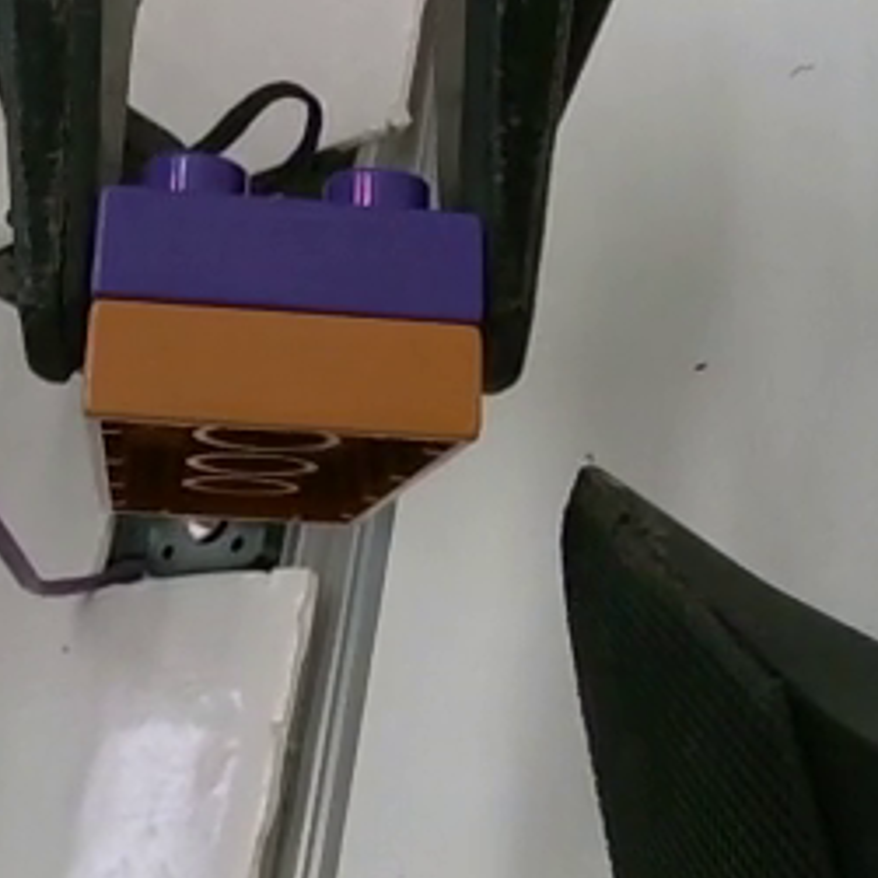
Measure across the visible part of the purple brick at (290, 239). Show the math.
Physical span ≈ 3.1 cm
Endpoints: (98, 226), (482, 253)
Apparent span = √((482 − 98)² + (253 − 226)²) = 385 px
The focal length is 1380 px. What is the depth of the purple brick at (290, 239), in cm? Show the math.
Depth = focal length × physical span / apparent span = 1380 × 3.1 / 385 = 11.1 cm
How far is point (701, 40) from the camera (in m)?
0.519
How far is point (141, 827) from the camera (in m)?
0.515
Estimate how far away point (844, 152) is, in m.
0.452
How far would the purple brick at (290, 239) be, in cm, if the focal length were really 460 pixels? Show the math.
Depth = focal length × physical span / apparent span = 460 × 3.1 / 385 = 3.7 cm
